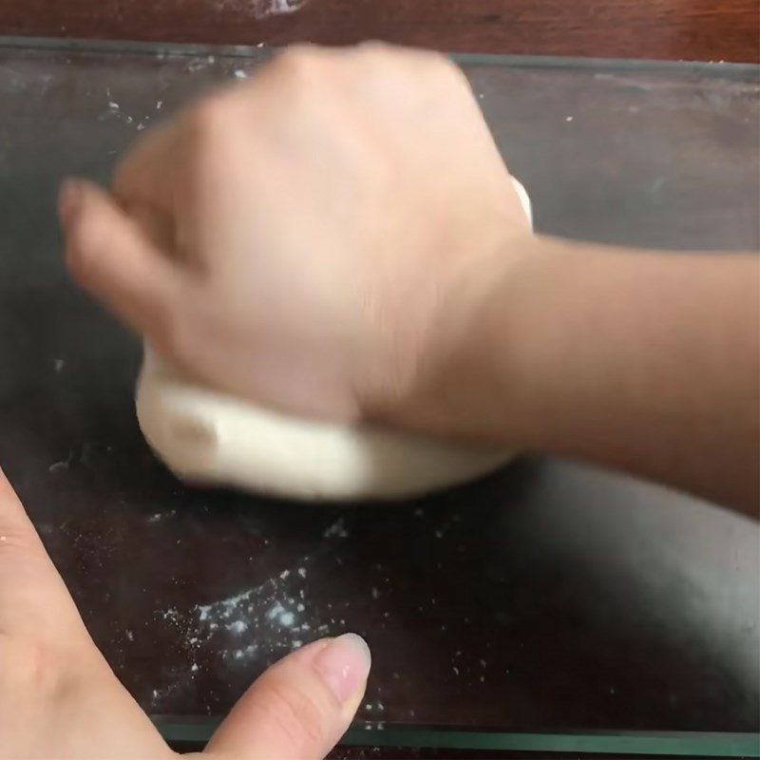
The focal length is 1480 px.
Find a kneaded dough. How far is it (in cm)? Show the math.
Pixel: (294, 443)
Opposite edges: (140, 426), (507, 460)
Size in the image = √((507 − 140)² + (460 − 426)²) = 369 px
True size ≈ 10.5 cm
Distance from the camera = focal length × true size ÷ size in the image = 1480 × 10.5 ÷ 369 = 42.1 cm
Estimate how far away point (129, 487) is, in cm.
43.4
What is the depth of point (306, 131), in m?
0.412
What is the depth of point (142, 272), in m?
0.405
